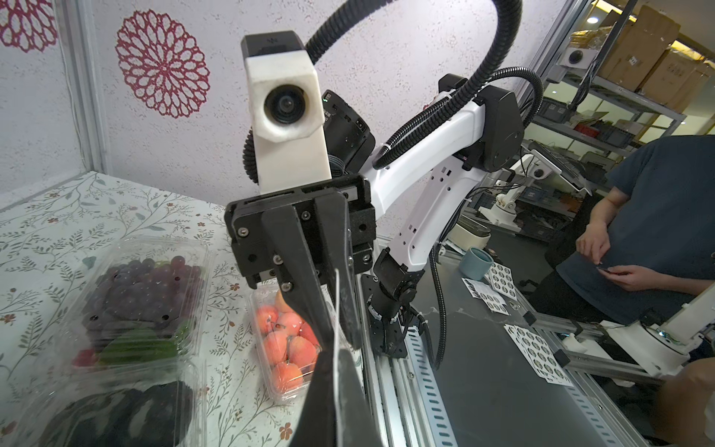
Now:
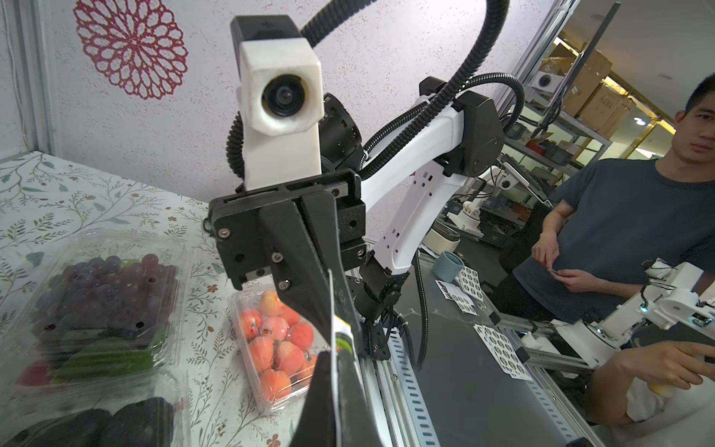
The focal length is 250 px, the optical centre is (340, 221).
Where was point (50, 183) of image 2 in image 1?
[102, 198]
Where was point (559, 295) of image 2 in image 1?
[613, 294]
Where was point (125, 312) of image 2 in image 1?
[154, 306]
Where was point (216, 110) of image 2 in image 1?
[237, 122]
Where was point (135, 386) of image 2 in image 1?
[161, 371]
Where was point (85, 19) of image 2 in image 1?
[125, 54]
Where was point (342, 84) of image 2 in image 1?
[353, 85]
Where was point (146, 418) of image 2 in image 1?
[167, 398]
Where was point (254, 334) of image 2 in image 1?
[269, 329]
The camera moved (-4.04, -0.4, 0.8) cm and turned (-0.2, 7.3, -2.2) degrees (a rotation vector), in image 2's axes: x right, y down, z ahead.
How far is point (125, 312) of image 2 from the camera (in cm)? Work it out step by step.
Same point in image 1: (154, 306)
Lens distortion: small
With the camera's turn undone = (154, 306) rotated by (0.2, -7.3, 2.2) degrees = (96, 306)
Shift in x = 96 - 125 = -29 px
Pixels from centre = 96 - 340 = -244 px
Depth = (focal length * move right - pixels from centre * move ahead) / shift = (250 * (-4.04) - (-244) * 0.8) / (-29) = (-1010 - (-195.2)) / (-29) = -814.8 / (-29) = 28.1 cm
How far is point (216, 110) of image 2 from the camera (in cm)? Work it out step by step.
Same point in image 1: (237, 122)
Lens distortion: small, but non-square pixels can throw off triangulation
Estimated depth: about 60.1 cm
